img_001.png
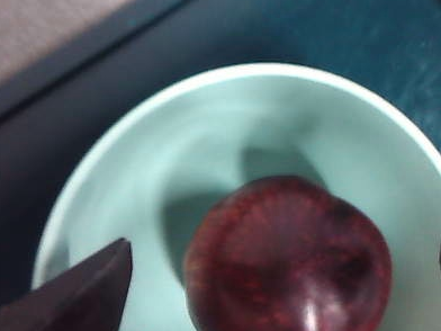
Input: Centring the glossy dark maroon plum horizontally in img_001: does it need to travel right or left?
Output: left
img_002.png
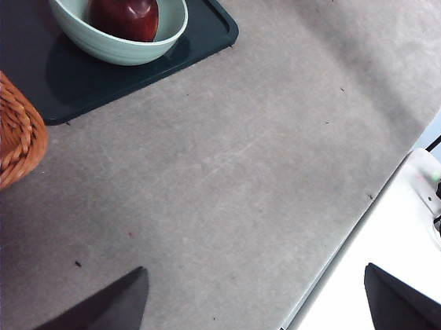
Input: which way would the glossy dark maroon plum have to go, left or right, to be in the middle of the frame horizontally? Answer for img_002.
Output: right
